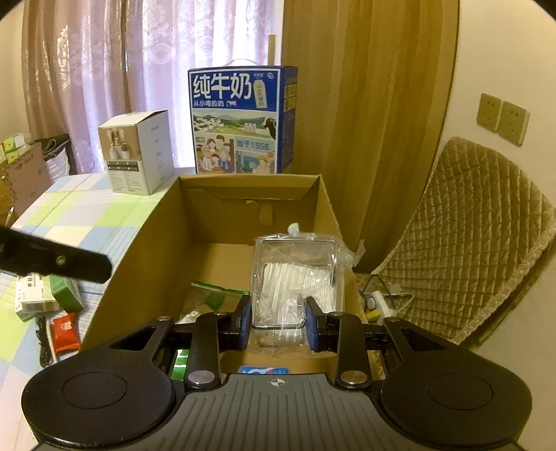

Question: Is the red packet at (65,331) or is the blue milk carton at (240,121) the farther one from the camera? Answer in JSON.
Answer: {"answer": "blue milk carton"}

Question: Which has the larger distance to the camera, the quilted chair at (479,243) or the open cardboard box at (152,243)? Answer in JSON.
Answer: {"answer": "quilted chair"}

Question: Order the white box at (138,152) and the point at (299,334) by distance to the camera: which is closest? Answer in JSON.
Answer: {"answer": "point at (299,334)"}

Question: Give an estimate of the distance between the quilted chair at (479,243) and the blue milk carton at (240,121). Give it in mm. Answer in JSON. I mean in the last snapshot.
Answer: {"answer_mm": 580}

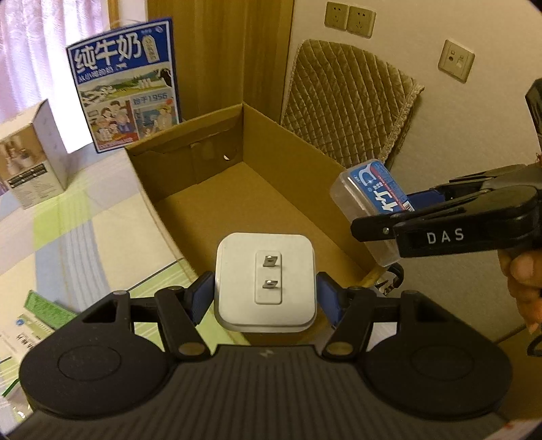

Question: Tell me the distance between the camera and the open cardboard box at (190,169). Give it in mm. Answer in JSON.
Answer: {"answer_mm": 414}

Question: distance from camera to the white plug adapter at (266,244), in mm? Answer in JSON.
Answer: {"answer_mm": 149}

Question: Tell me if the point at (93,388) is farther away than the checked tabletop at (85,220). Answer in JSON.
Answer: {"answer": false}

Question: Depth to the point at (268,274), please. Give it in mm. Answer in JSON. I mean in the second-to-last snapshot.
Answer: {"answer_mm": 145}

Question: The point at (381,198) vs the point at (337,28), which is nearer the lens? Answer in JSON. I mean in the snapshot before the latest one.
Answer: {"answer": "point at (337,28)"}

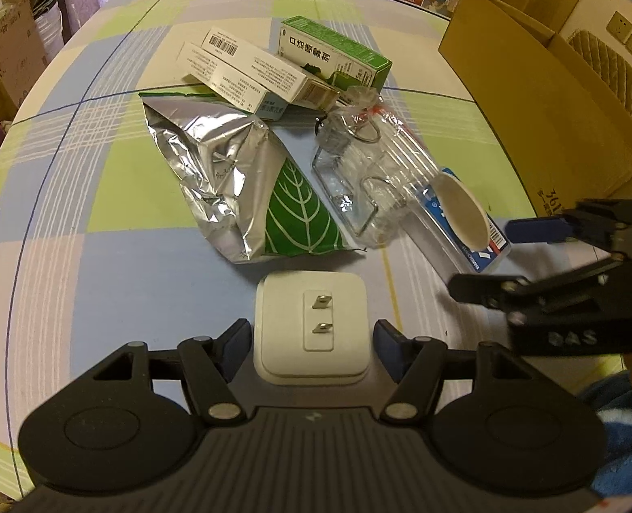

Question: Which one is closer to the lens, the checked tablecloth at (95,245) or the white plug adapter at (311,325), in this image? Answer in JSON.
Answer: {"answer": "white plug adapter"}

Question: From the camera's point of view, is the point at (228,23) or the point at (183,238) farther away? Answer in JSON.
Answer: {"answer": "point at (228,23)"}

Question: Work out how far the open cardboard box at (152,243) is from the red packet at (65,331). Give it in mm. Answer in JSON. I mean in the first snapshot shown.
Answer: {"answer_mm": 196}

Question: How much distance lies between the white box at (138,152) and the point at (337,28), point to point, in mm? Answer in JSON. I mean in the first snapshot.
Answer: {"answer_mm": 554}

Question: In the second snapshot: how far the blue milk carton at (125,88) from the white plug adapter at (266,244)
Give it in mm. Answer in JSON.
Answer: {"answer_mm": 481}

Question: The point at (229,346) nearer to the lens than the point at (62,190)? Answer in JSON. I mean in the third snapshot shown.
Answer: {"answer": true}

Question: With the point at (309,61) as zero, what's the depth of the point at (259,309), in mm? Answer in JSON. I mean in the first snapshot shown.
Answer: {"answer_mm": -390}

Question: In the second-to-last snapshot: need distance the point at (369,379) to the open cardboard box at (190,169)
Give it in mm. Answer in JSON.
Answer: {"answer_mm": 416}

